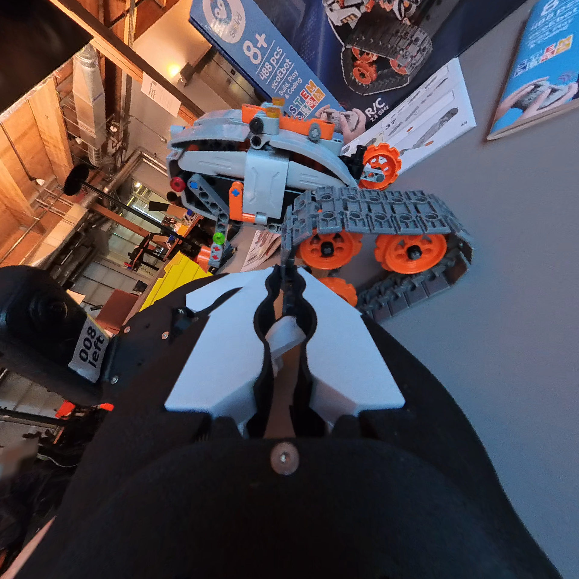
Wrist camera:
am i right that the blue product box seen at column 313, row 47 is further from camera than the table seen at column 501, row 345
Yep

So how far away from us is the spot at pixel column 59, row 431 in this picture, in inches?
124.0in from the camera.

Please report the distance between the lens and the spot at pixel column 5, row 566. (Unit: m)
The camera is 1.807m from the spot at pixel column 5, row 566.

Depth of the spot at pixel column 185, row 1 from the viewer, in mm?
Roughly 4808mm.

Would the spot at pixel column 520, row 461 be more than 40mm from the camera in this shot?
Yep

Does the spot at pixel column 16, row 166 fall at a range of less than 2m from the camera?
Nope

